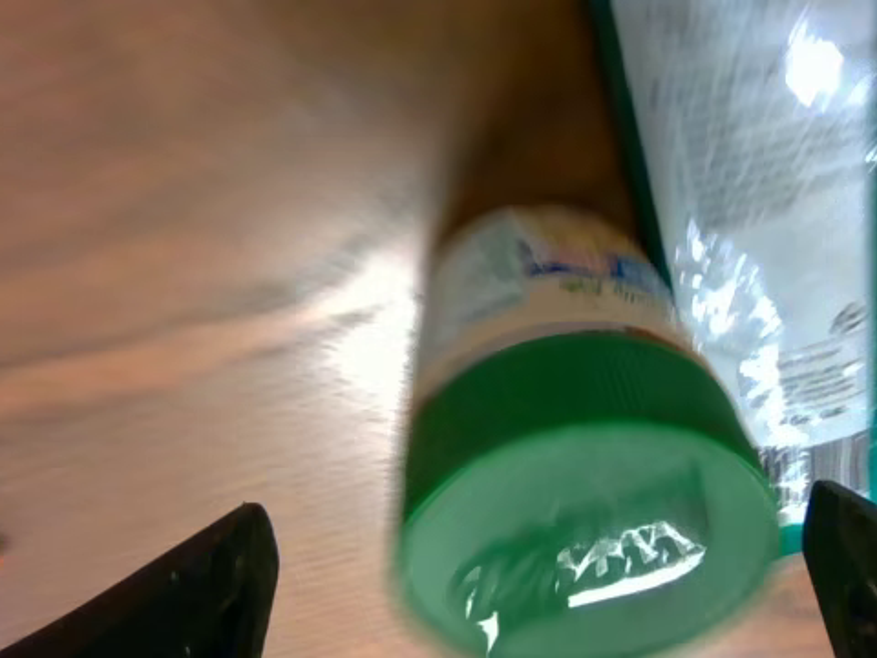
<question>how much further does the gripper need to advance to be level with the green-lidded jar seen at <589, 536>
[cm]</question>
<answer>0.5 cm</answer>
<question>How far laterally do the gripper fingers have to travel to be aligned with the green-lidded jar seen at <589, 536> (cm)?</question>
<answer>1.1 cm right</answer>
